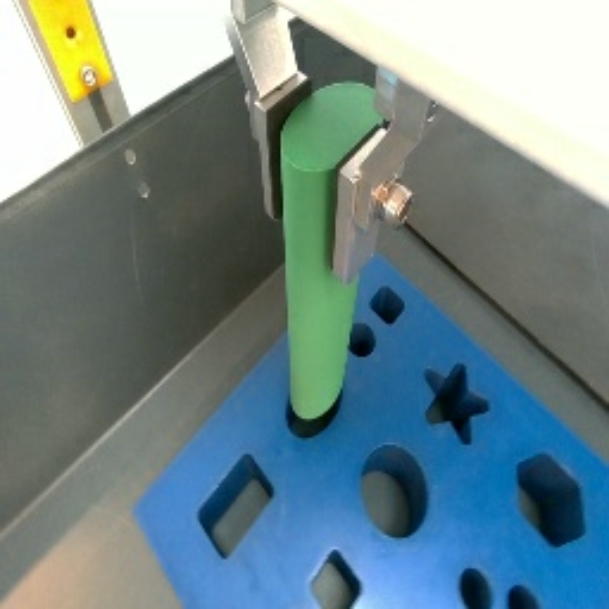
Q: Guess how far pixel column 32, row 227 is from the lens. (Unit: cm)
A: The camera is 22.1 centimetres from pixel column 32, row 227.
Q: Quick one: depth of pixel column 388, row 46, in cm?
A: Somewhere near 7.6 centimetres.
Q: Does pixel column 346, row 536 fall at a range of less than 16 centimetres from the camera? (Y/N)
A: N
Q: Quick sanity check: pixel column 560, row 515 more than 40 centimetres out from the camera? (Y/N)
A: N
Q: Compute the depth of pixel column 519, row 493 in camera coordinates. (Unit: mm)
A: It's about 280 millimetres away.
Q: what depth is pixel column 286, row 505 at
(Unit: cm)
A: 23.2 centimetres or so.
